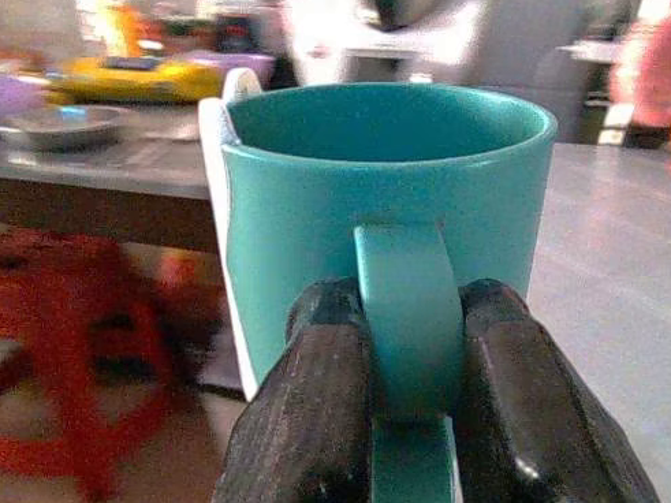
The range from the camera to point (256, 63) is 1.052 meters.
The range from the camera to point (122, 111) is 0.793 meters.
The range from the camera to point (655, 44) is 0.700 meters.
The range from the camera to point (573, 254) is 0.429 meters.
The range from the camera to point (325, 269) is 0.100 meters.
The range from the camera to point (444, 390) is 0.078 meters.
